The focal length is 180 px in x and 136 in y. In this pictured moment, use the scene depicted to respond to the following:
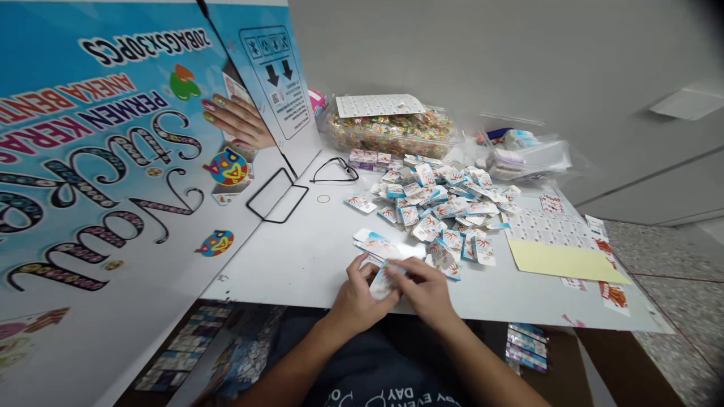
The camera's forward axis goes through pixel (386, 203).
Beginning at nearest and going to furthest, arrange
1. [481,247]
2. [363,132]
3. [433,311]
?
[433,311] → [481,247] → [363,132]

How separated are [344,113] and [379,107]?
0.119m

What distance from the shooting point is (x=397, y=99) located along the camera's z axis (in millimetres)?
591

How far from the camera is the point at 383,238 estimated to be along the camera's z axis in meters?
0.413

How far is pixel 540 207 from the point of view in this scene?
580mm

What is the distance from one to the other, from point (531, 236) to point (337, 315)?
1.760 feet

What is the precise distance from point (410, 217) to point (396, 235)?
0.221ft

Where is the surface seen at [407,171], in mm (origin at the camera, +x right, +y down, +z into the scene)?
(57, -114, 481)

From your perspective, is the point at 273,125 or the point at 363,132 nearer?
the point at 273,125

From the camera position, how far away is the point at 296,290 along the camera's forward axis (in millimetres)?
325

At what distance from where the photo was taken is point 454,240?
40.7cm

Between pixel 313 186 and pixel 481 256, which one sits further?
pixel 313 186

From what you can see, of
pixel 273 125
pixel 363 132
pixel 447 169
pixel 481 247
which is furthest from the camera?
pixel 363 132

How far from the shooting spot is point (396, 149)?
59.6 centimetres

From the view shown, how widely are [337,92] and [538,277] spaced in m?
1.002

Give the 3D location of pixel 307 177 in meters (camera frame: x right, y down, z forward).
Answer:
(-0.228, -0.103, 0.517)

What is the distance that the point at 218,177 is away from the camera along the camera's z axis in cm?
27.0

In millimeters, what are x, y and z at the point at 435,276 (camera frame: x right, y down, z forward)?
(76, 148, 272)

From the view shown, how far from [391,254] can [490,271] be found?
0.232 m

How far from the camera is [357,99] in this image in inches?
23.71

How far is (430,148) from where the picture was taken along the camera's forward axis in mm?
579

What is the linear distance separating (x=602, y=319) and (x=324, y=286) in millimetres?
588

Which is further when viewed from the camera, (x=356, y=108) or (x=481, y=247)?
(x=356, y=108)
